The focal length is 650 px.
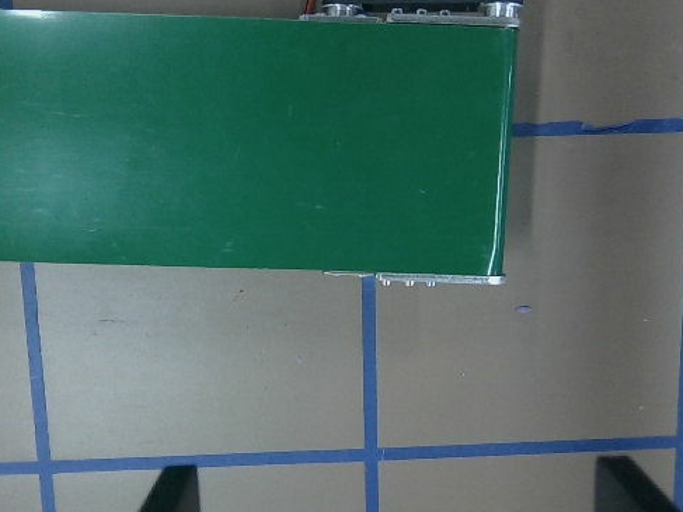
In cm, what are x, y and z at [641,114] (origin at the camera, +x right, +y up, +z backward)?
(21.5, 10.2, -45.9)

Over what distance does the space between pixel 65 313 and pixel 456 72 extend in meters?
0.323

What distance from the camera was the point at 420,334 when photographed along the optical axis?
484mm

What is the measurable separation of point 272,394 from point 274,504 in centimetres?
8.8

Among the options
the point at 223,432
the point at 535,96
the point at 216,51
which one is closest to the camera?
the point at 216,51

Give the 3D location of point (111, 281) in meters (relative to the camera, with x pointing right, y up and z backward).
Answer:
(-0.166, -0.018, -0.472)

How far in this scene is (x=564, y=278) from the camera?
0.478 metres

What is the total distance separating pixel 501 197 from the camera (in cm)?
39.8

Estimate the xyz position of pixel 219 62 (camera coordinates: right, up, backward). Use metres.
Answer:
(-0.073, 0.115, -0.382)

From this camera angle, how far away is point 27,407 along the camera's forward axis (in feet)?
1.600

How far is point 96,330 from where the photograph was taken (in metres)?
0.479

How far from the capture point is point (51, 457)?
0.495m

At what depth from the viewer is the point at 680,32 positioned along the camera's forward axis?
1.473 feet

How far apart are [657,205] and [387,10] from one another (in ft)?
0.802

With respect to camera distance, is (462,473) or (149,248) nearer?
(149,248)

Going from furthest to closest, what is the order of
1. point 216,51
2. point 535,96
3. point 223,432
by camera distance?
point 223,432
point 535,96
point 216,51

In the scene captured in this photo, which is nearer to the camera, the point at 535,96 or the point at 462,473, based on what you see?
the point at 535,96

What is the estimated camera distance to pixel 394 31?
37.7 cm

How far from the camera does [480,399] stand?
493 millimetres

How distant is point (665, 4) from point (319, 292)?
0.319 meters

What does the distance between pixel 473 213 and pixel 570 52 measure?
151 mm

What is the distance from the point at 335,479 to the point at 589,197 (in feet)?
0.932

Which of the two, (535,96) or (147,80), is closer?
(147,80)
